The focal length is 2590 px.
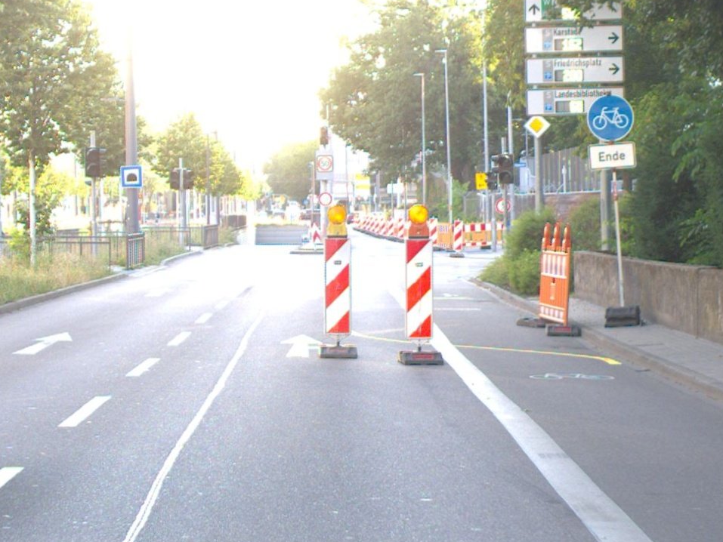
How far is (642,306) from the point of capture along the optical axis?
36.9 m

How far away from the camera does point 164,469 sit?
15176 mm

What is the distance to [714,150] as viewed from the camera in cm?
4100

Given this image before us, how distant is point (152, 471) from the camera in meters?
15.0

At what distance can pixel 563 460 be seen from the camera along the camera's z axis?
15.8 meters

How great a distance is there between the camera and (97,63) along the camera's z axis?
181 ft

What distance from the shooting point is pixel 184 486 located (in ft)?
46.7

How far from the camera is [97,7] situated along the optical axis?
2188 inches

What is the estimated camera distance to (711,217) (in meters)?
40.1
